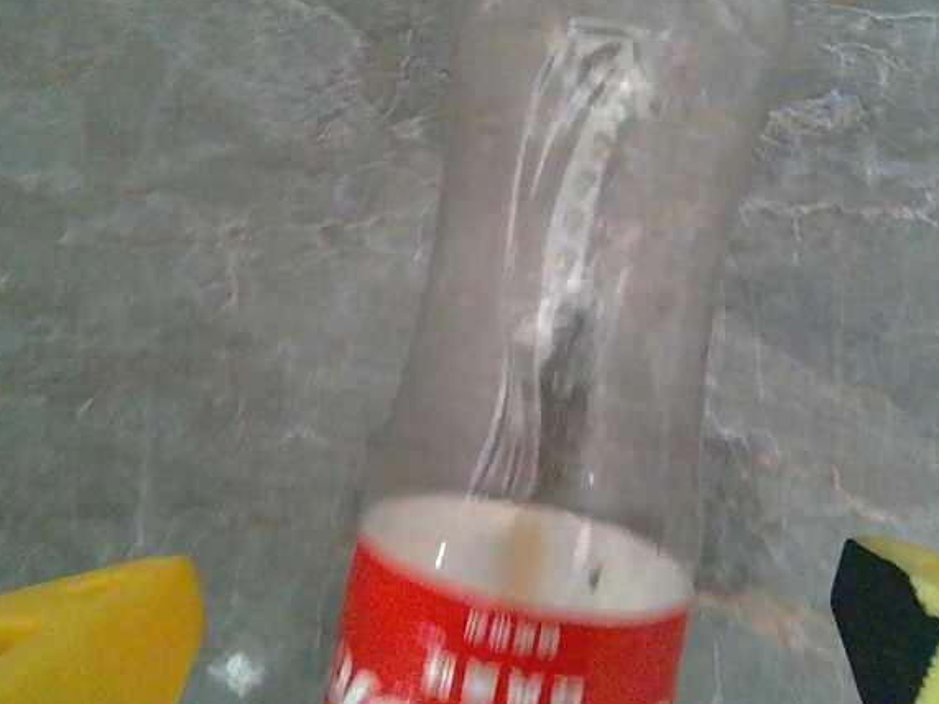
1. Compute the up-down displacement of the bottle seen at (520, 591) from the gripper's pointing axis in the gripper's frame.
Down 0.1 inches
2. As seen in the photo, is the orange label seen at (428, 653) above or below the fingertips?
Below
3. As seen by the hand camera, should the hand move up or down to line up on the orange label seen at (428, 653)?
Down
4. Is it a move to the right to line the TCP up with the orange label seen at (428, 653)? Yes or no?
No
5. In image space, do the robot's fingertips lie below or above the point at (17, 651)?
Above
